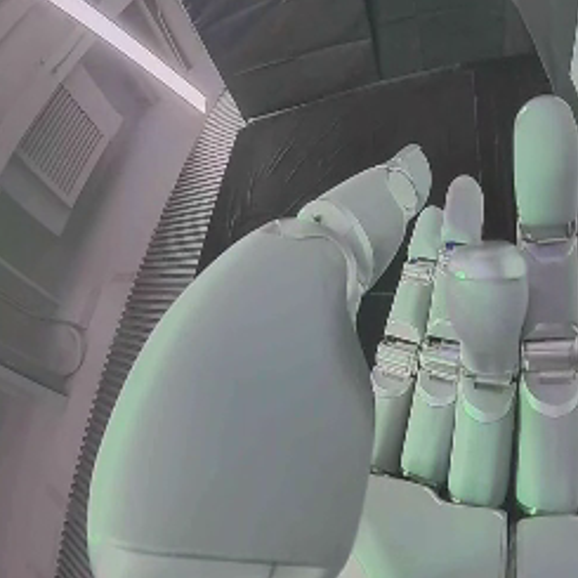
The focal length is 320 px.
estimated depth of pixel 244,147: 149 centimeters
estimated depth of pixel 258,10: 118 centimeters
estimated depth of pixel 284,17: 117 centimeters
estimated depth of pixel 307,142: 125 centimeters
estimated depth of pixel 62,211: 164 centimeters
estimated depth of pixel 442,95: 98 centimeters
